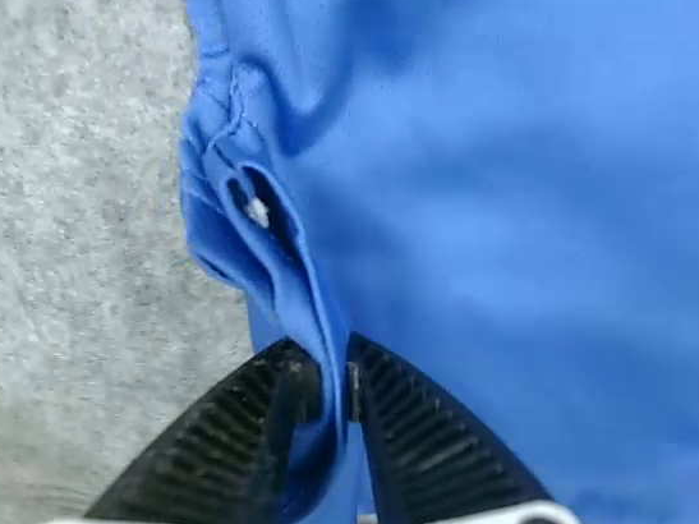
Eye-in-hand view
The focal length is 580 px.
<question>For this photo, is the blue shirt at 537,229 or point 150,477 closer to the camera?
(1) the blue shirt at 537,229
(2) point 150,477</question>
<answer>2</answer>
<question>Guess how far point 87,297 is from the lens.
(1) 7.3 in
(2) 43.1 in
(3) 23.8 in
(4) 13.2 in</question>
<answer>1</answer>
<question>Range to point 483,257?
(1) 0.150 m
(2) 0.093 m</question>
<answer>1</answer>
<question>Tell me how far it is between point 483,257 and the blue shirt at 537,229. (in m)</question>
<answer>0.015 m.</answer>
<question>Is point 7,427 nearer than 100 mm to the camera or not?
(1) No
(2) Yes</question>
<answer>1</answer>
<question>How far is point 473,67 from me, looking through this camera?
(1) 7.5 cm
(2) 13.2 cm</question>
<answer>2</answer>
